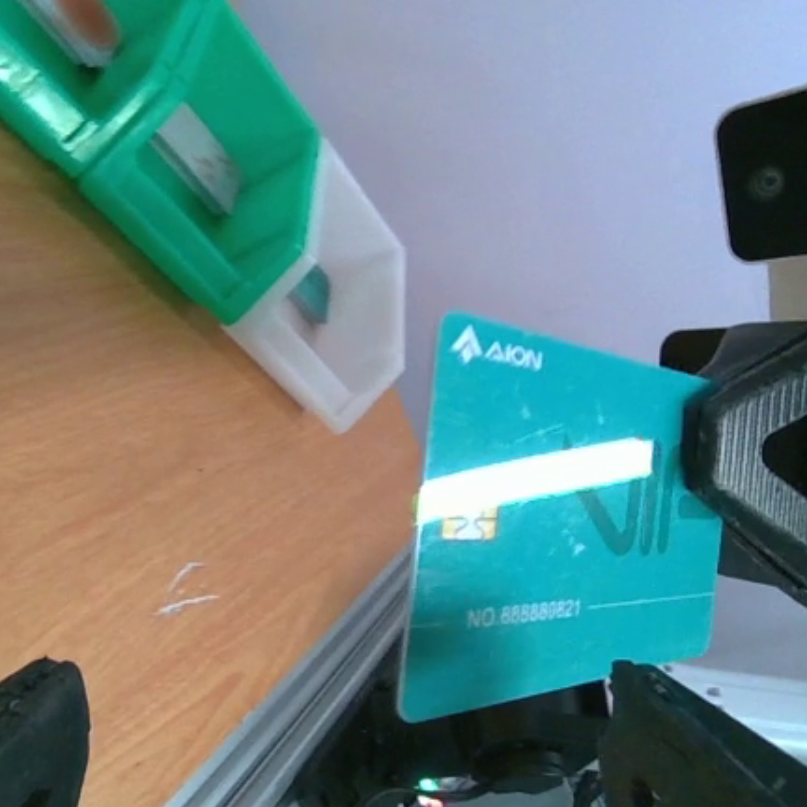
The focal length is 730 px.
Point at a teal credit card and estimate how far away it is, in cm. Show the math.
Pixel: (565, 559)
Opposite edges: (552, 690), (585, 350)
Size in pixels = sqrt((585 - 552)^2 + (690 - 350)^2) = 342 px
Physical size ≈ 5.3 cm
Distance from the camera = focal length * physical size / size in pixels = 730 * 5.3 / 342 = 11.3 cm
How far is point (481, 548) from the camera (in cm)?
10.1
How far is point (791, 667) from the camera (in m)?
0.709
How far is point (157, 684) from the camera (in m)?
0.348
